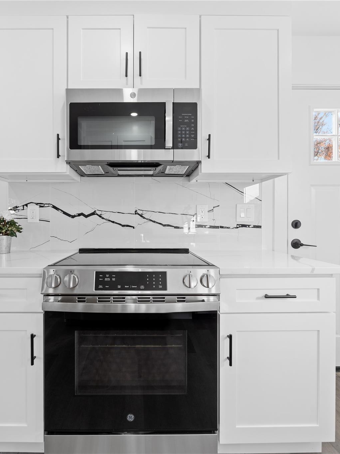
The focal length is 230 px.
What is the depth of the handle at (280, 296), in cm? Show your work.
Edges: (263, 296), (296, 296)
True size ≈ 14.3 cm
Size in pixels = 296 - 263 = 33 px
Depth = focal length · true size / size in pixels = 230 · 14.3 / 33 = 99.7 cm
